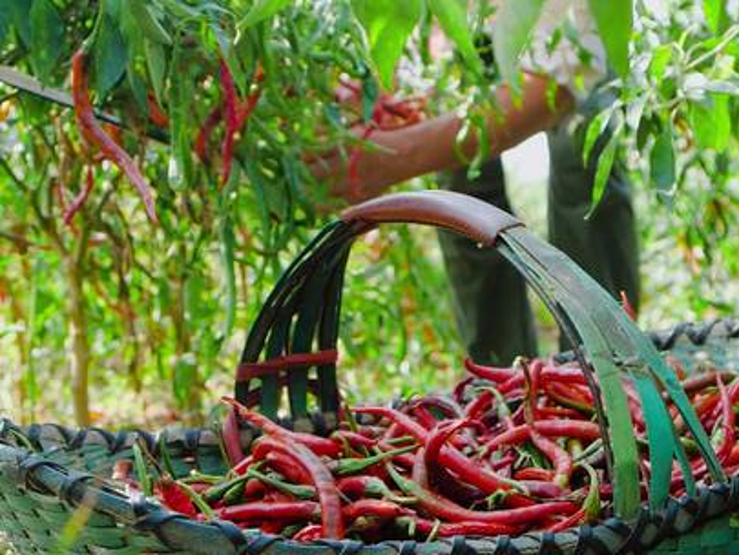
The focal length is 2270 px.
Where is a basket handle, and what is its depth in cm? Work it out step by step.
Position in the image: (542, 269)
Opposite edges: (276, 287), (681, 389)
Span in the image = sqrt((681 - 276)**2 + (389 - 287)**2) = 418 px
Physical span ~ 29.7 cm
Distance from the camera = focal length * physical span / span in the image = 2270 * 29.7 / 418 = 161.3 cm
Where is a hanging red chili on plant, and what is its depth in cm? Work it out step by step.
Position in the image: (101, 134)
Opposite edges: (72, 57), (156, 221)
Span in the image = sqrt((156 - 72)**2 + (221 - 57)**2) = 184 px
Physical span ~ 15.1 cm
Distance from the camera = focal length * physical span / span in the image = 2270 * 15.1 / 184 = 186.3 cm
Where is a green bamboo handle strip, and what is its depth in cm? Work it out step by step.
Position in the image: (603, 376)
Opposite edges: (508, 241), (639, 504)
Span in the image = sqrt((639 - 508)**2 + (504 - 241)**2) = 294 px
Physical span ~ 19.5 cm
Distance from the camera = focal length * physical span / span in the image = 2270 * 19.5 / 294 = 150.6 cm
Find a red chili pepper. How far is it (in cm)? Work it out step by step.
Position in the image: (464, 513)
Opposite edges: (395, 482), (573, 512)
Span in the image = sqrt((573 - 395)**2 + (512 - 482)**2) = 181 px
Physical span ~ 12.7 cm
Distance from the camera = focal length * physical span / span in the image = 2270 * 12.7 / 181 = 159.3 cm
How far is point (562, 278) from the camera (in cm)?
157.0
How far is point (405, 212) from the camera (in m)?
1.690
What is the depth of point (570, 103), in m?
2.620
